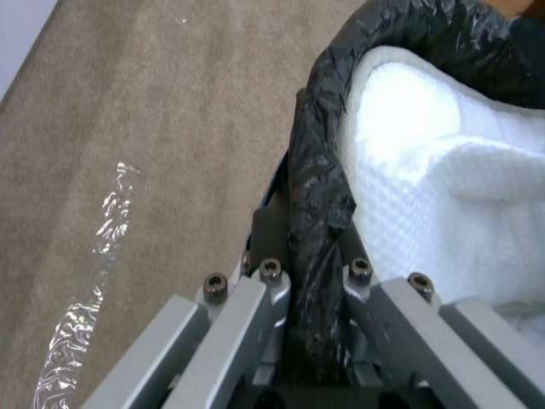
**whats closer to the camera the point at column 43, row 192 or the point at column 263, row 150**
point at column 43, row 192

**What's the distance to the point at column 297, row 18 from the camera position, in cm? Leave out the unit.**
80.9

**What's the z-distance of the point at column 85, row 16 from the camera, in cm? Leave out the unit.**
59.3

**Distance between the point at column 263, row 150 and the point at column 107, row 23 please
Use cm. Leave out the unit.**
40.1

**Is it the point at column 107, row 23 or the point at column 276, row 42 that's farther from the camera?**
point at column 276, row 42

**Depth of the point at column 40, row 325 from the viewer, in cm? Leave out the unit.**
40.7

